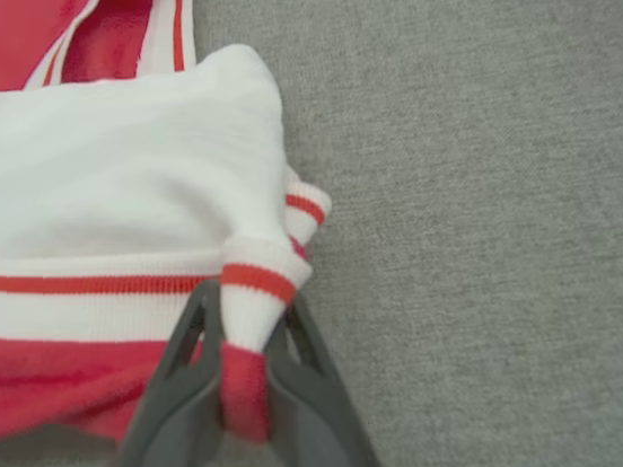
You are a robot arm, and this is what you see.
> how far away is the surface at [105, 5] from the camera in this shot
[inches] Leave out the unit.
8.3
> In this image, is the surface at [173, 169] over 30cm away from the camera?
No.
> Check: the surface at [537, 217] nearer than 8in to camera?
Yes.
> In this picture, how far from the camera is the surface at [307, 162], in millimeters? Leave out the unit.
160
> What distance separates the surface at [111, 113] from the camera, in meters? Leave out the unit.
0.159
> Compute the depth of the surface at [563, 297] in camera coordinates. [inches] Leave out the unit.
5.2
